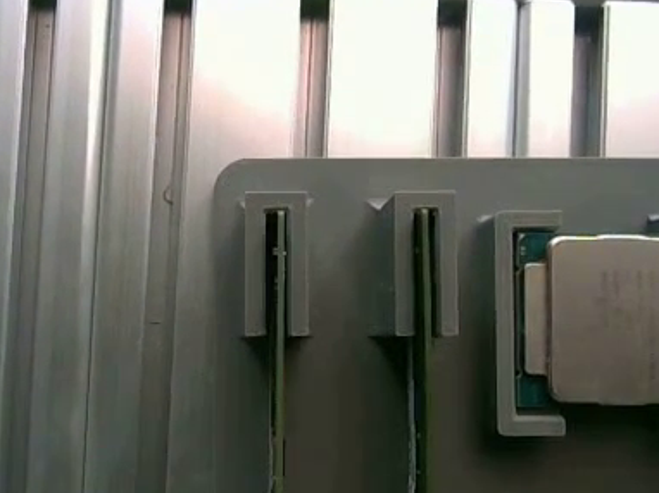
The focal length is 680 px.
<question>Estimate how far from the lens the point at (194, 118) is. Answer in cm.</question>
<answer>~19.6 cm.</answer>
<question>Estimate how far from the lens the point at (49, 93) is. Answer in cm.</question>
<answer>~19.4 cm.</answer>
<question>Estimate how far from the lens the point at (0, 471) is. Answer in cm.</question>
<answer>~17.7 cm.</answer>
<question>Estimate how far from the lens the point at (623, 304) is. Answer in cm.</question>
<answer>~18.2 cm.</answer>
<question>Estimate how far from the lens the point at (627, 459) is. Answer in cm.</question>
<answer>~19.1 cm.</answer>
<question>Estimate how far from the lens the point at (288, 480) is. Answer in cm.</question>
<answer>~18.0 cm.</answer>
